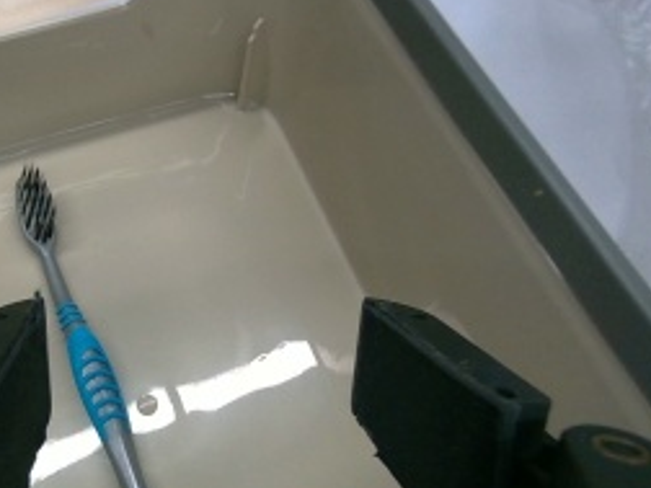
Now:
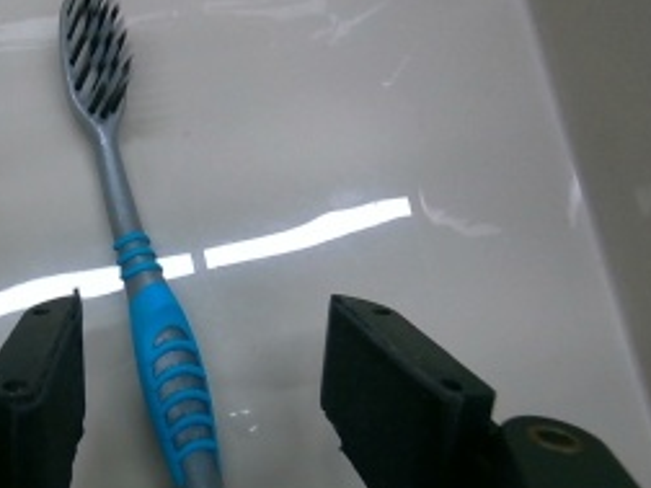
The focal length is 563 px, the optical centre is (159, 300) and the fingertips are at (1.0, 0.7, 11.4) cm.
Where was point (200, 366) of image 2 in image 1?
[111, 369]
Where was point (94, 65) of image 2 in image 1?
[34, 214]
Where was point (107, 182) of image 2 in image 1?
[49, 277]
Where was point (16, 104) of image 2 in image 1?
out of view
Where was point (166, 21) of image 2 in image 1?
[80, 187]
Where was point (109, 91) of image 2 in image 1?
[45, 226]
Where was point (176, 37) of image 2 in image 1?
[86, 194]
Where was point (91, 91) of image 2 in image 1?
[35, 227]
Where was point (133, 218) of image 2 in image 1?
[66, 295]
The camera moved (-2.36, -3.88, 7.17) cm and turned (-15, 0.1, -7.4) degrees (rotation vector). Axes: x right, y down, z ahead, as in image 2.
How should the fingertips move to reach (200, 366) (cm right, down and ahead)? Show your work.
Match in image 1: (111, 369)
Lens distortion: small
Corrected for the turn = (111, 369) rotated by (15, -0.1, 7.4) degrees = (111, 214)
Shift in y = 214 - 366 = -152 px
Pixels from centre = 214 - 300 = -86 px
Depth = (focal length × move down - pixels from centre × move ahead) / shift = (563 × (-3.88) - (-86) × 7.17) / (-152) = (-2184.44 - (-616.62)) / (-152) = -1567.82 / (-152) = 10.3 cm
Right of the camera = (x - centre x) × depth / focal length = (200 - 159) × 10.3 / 563 = 0.8 cm
Down from the camera = (y - centre y) × depth / focal length = (366 - 300) × 10.3 / 563 = 1.2 cm
From the fingertips = (right, down, depth) - fingertips = (0.8, 1.2, 10.3) - (1.0, 0.7, 11.4) = (-0.2, 0.5, -1.1) cm
Would the fingertips close on that exact spot? yes
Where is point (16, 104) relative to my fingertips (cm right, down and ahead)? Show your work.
Match in image 1: out of view, so can't triangulate
Depth ≈ 13.3 cm
Right of the camera = (x - centre x) × depth / focal length = (16 - 159) × 13.3 / 563 = -3.4 cm
Down from the camera = (y - centre y) × depth / focal length = (104 - 300) × 13.3 / 563 = -4.6 cm
From the fingertips = (right, down, depth) - fingertips = (-3.4, -4.6, 13.3) - (1.0, 0.7, 11.4) = (-4.4, -5.3, 1.9) cm
Would the fingertips close on that exact spot? no
